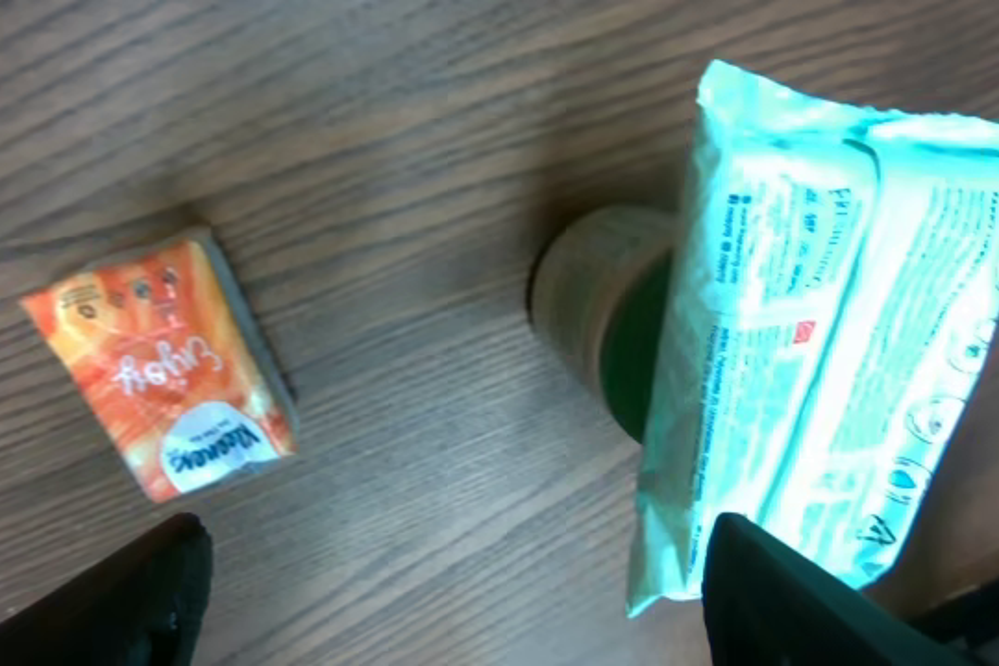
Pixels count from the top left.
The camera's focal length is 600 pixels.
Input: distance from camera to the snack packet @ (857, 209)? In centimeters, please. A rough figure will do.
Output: 11 cm
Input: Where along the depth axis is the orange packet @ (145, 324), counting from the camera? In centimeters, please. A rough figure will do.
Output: 17 cm
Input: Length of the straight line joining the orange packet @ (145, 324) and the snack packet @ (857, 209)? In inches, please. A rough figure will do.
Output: 7 in
